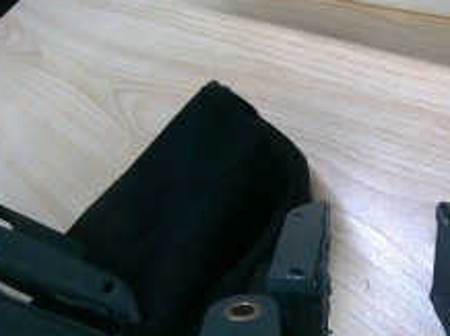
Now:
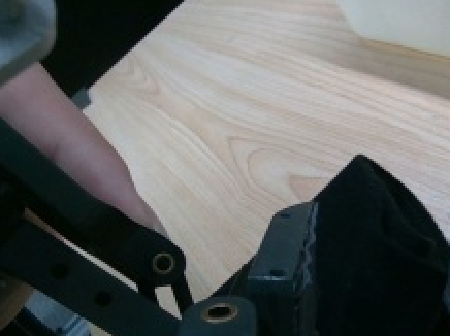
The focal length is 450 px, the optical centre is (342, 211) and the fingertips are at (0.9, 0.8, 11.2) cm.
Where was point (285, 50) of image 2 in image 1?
[169, 2]
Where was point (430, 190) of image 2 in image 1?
[300, 116]
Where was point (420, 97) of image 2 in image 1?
[295, 35]
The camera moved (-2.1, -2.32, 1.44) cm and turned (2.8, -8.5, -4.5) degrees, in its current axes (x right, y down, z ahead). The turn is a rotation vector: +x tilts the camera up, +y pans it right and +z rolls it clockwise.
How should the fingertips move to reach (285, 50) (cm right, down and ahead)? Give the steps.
In image 1: (169, 2)
Lens distortion: small
With the camera's turn undone = (169, 2) rotated by (-2.8, 8.5, 4.5) degrees = (259, 27)
Parallax in x = 259 - 285 = -26 px
Pixels from centre = 259 - 342 = -83 px
Depth = (focal length * move right - pixels from centre * move ahead) / parallax = (450 * (-2.1) - (-83) * 1.44) / (-26) = (-945 - (-119.52)) / (-26) = -825.48 / (-26) = 31.7 cm
Right of the camera = (x - centre x) * depth / focal length = (285 - 342) * 31.7 / 450 = -4.0 cm
Down from the camera = (y - centre y) * depth / focal length = (50 - 211) * 31.7 / 450 = -11.3 cm
From the fingertips = (right, down, depth) - fingertips = (-4.0, -11.3, 31.7) - (0.9, 0.8, 11.2) = (-4.9, -12.1, 20.5) cm
Is that point where the fingertips would close? no
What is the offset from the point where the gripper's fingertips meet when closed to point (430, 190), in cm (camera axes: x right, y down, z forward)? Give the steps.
In image 1: (300, 116)
Lens distortion: small
With the camera's turn undone = (300, 116) rotated by (-2.8, 8.5, 4.5) degrees = (374, 139)
Parallax in x = 374 - 430 = -56 px
Pixels from centre = 374 - 342 = 32 px
Depth = (focal length * move right - pixels from centre * move ahead) / parallax = (450 * (-2.1) - 32 * 1.44) / (-56) = (-945 - 46.08) / (-56) = -991.08 / (-56) = 17.7 cm
Right of the camera = (x - centre x) * depth / focal length = (430 - 342) * 17.7 / 450 = 3.5 cm
Down from the camera = (y - centre y) * depth / focal length = (190 - 211) * 17.7 / 450 = -0.8 cm
From the fingertips = (right, down, depth) - fingertips = (3.5, -0.8, 17.7) - (0.9, 0.8, 11.2) = (2.6, -1.6, 6.5) cm
Is that point where the fingertips would close? no
